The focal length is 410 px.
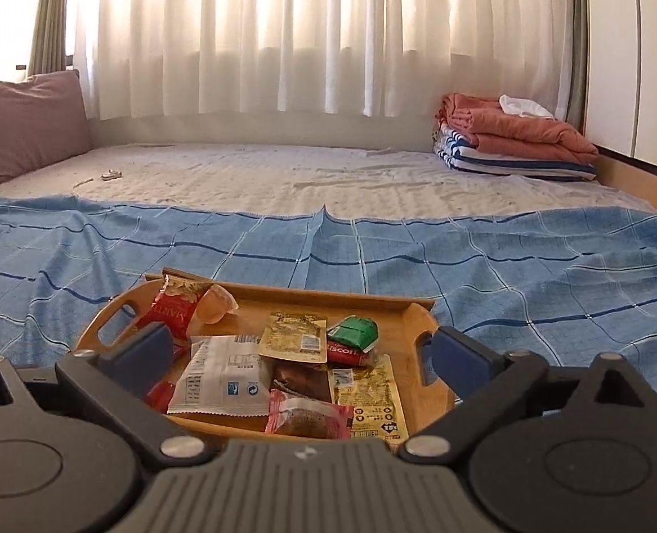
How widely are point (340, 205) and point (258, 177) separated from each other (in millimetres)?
335

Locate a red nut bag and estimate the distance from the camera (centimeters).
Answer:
(171, 312), 41.4 centimeters

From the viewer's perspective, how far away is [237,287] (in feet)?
1.709

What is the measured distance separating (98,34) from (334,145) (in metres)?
1.173

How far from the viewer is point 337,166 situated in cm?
133.4

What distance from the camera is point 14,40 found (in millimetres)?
1159

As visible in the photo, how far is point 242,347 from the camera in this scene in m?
0.384

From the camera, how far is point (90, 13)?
1.405 m

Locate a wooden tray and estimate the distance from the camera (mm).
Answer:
(425,317), 462 mm

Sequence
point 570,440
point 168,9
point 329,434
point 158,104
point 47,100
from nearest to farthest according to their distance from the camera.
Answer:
point 570,440, point 329,434, point 47,100, point 168,9, point 158,104

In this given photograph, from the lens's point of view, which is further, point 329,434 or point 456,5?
point 456,5

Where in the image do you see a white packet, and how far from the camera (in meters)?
(222, 374), 0.350 meters

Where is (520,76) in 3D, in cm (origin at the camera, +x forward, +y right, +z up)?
(153.0, 83.5, 79.0)

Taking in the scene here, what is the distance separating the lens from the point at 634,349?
39.2 centimetres

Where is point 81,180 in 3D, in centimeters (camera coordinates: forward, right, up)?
(110.7, -75.4, 25.1)

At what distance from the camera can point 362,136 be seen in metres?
1.649

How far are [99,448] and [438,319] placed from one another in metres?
0.483

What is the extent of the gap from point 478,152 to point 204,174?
2.834 ft

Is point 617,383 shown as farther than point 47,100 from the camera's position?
No

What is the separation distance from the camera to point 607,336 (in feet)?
1.482
